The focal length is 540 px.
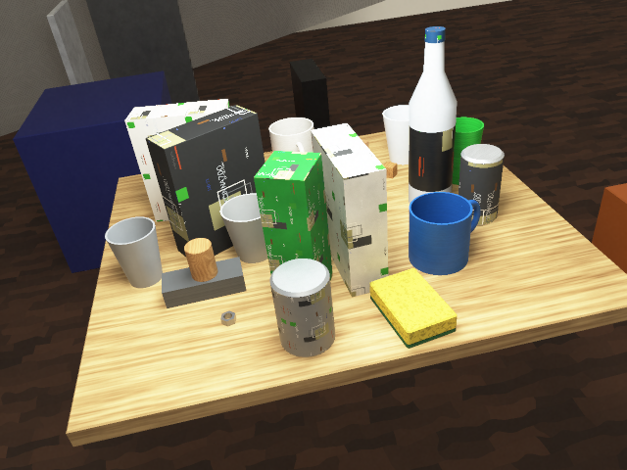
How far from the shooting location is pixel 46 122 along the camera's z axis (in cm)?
202.0

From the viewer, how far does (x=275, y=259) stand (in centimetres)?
74.4

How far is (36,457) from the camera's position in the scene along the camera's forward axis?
5.064 feet

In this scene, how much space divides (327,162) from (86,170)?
1.575m

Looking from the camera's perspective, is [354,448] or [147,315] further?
[354,448]

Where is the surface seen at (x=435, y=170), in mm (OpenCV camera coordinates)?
(205, -108, 907)

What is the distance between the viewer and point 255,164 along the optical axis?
2.901ft

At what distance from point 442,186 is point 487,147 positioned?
101 mm

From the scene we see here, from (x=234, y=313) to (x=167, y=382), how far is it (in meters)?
0.132

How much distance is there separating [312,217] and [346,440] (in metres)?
0.996

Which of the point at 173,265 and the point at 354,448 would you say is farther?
the point at 354,448

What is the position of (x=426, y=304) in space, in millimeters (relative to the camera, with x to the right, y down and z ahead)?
(150, 91, 715)

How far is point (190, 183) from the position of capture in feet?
2.683

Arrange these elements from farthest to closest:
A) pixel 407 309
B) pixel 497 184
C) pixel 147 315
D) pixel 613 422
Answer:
pixel 613 422
pixel 497 184
pixel 147 315
pixel 407 309

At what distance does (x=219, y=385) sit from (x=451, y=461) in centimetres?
97.1

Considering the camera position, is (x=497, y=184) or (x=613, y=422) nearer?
(x=497, y=184)

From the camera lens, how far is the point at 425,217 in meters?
0.851

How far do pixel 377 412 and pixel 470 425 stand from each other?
0.258m

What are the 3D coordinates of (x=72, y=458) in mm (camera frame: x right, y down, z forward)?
(-683, 633, 1530)

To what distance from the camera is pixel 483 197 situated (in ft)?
2.847

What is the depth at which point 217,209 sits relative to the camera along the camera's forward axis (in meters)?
0.870

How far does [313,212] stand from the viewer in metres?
0.706

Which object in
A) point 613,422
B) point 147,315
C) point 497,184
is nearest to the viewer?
point 147,315
